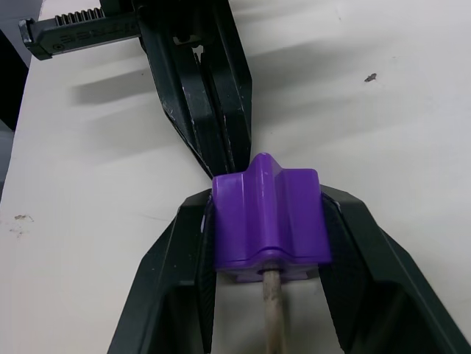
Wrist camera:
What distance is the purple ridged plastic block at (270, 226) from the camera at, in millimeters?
69 mm
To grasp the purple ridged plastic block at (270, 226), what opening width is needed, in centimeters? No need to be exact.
3 cm
